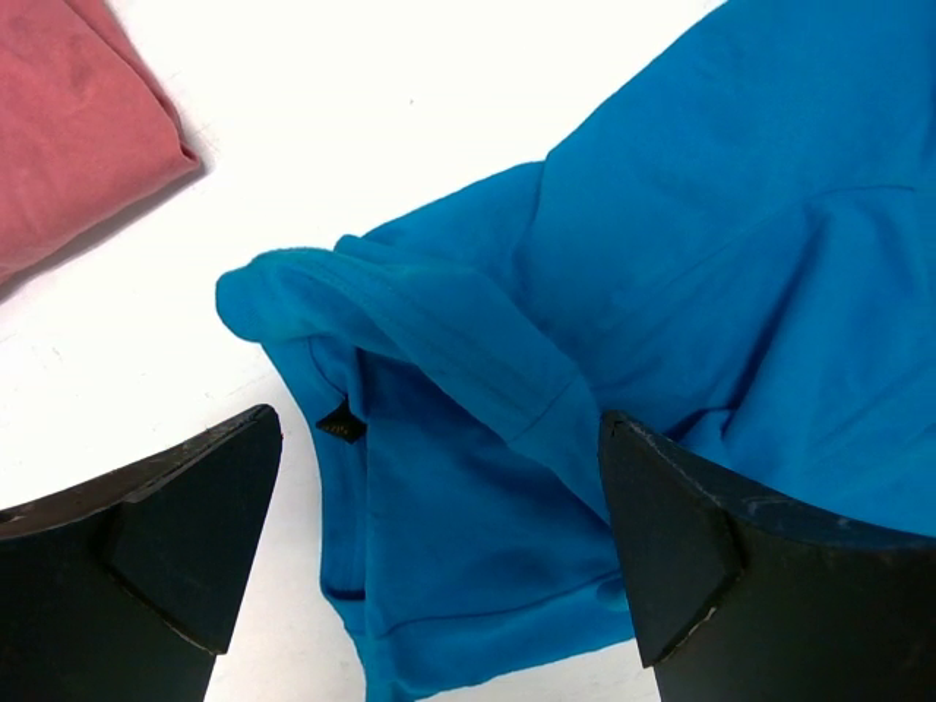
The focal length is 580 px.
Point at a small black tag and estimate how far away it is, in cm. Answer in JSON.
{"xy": [342, 424], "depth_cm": 22.6}
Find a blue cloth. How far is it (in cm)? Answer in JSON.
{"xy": [710, 269], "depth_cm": 20.1}
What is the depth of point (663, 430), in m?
0.212
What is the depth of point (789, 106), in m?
0.193
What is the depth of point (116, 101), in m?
0.193
